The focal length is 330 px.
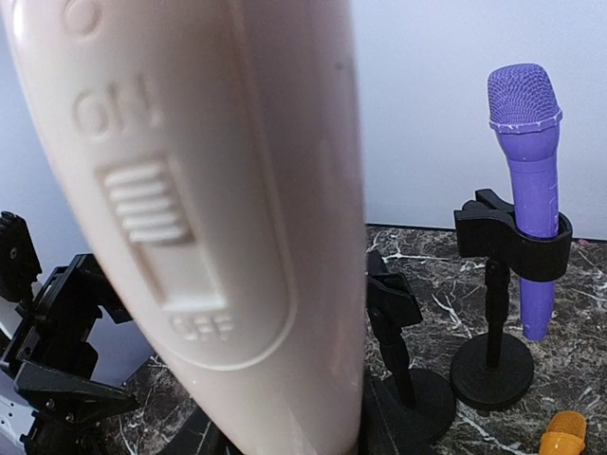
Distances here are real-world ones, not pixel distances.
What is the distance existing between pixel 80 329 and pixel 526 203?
1.094ft

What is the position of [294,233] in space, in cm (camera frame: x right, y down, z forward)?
(0.0, 0.1, 4.7)

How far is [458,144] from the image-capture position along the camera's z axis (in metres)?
0.51

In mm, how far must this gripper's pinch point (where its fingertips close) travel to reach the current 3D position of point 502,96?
181

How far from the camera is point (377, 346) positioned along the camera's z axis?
44.2 cm

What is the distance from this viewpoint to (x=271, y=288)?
48 millimetres

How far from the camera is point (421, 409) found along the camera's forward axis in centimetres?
31.3

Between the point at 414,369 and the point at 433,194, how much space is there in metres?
0.36

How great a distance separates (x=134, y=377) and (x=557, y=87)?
36.08 inches

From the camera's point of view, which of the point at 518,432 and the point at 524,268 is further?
the point at 518,432

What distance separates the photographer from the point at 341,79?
4.5 centimetres

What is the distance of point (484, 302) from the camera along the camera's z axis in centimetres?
41.8

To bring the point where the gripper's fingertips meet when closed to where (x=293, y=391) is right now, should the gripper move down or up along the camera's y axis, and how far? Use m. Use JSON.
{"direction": "up", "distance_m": 0.021}

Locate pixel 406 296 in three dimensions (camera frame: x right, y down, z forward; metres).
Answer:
(0.073, 0.044, 0.202)

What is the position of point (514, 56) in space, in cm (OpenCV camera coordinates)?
(32.6, -25.6, 35.9)

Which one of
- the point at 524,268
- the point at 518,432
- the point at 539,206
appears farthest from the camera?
the point at 518,432

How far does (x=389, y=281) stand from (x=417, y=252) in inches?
15.71

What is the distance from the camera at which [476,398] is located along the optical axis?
29.4 cm

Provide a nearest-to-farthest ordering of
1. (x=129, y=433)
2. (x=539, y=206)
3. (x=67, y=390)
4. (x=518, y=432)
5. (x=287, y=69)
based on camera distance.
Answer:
(x=287, y=69) → (x=67, y=390) → (x=539, y=206) → (x=518, y=432) → (x=129, y=433)

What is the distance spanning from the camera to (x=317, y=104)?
0.04 m

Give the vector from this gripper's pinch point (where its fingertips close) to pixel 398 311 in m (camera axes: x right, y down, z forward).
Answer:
(0.071, 0.005, 0.119)

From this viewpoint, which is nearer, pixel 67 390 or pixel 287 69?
pixel 287 69

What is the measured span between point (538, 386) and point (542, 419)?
44 millimetres

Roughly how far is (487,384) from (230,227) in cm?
38.9

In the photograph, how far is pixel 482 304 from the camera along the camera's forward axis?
0.42 metres

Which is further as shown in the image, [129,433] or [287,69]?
[129,433]

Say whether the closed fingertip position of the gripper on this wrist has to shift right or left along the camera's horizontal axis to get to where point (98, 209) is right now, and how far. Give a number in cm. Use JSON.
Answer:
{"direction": "left", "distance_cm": 3.0}
